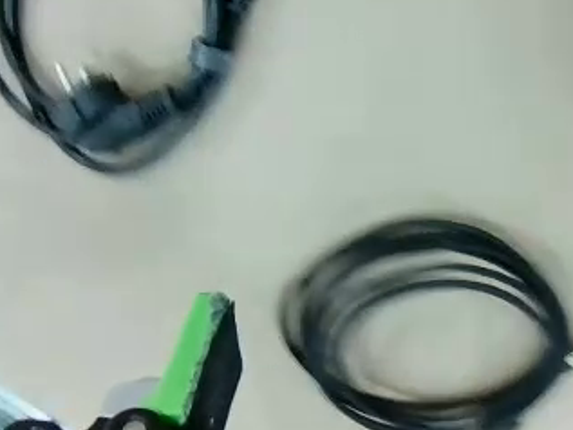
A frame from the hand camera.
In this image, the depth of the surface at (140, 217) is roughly 38 cm.
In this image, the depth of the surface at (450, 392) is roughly 38 cm.
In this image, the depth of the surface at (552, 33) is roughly 27 cm.
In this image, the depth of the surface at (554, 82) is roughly 28 cm.
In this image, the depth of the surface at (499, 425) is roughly 37 cm.
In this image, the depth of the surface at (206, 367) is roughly 12 cm.
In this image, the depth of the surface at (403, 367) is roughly 38 cm.
